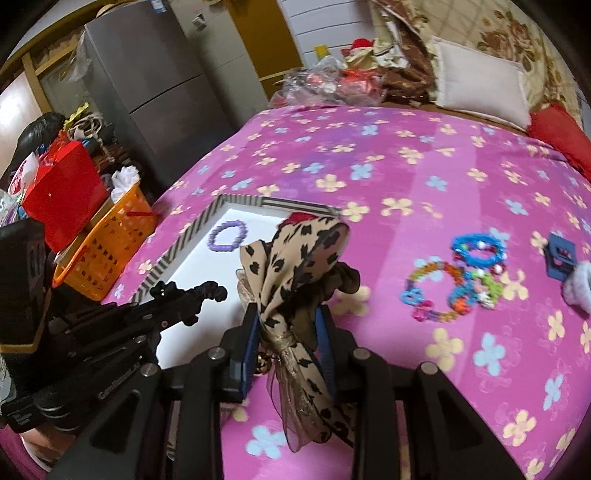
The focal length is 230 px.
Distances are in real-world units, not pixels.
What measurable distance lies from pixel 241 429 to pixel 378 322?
16.8 cm

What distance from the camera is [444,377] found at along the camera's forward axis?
0.057 m

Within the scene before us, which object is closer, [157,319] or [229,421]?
[157,319]

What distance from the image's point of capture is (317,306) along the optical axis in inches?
4.71

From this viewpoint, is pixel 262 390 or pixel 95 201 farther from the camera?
pixel 95 201

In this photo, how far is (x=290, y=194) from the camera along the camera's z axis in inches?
14.37

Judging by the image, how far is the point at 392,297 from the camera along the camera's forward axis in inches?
8.05

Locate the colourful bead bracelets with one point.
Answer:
(458,273)

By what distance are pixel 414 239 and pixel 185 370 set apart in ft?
0.849

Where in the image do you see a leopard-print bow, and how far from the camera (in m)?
(296, 259), 0.103 m

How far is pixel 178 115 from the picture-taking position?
3.229 feet

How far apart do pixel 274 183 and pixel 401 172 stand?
8.98 inches

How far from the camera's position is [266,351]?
0.367ft

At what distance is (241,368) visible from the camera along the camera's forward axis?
0.072 m

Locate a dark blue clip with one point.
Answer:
[560,259]

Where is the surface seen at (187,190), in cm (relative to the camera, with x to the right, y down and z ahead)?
(-25.5, -16.3, 54.0)

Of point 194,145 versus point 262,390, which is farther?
point 194,145

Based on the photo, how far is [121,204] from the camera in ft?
1.216

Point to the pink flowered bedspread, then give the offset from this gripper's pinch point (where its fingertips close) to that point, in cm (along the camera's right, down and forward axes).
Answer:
(369, 148), offset (16.8, -24.4, 26.5)

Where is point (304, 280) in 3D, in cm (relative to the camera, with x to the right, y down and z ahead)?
(0.9, 1.3, 10.4)

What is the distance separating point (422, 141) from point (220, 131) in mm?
1284
